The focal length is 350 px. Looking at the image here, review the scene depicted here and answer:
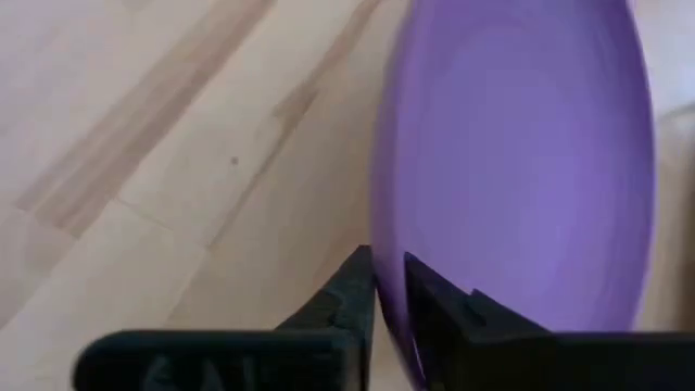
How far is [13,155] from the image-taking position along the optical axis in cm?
14.1

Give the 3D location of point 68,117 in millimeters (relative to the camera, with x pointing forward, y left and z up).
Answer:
(151, 121, 35)

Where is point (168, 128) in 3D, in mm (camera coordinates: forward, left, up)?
(164, 84, 32)

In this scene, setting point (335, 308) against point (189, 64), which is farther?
point (189, 64)

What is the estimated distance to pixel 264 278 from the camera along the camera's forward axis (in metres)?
0.16

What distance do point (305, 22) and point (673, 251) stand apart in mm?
308

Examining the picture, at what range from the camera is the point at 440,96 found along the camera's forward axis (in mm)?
128

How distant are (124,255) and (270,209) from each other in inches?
2.52

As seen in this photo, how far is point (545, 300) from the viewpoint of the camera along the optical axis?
15.0 cm

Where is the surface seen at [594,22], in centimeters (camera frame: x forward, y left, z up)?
(18.4, -13.0, 9.3)

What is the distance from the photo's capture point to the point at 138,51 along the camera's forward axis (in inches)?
6.58

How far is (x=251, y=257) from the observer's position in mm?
162

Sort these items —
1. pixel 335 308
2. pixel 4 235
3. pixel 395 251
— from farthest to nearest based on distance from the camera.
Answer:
pixel 4 235
pixel 395 251
pixel 335 308

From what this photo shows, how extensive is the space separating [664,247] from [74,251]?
36.4 cm

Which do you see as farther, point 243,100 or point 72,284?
point 243,100

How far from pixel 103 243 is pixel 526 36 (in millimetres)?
202

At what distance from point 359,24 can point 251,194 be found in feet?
0.41

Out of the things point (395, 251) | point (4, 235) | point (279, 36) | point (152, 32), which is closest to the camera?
point (395, 251)

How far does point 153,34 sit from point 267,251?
12.1 cm

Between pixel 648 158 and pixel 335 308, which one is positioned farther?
pixel 648 158

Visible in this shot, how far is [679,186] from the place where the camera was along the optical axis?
0.28m

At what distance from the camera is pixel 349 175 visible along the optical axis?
0.617 ft

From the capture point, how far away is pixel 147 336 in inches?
1.42
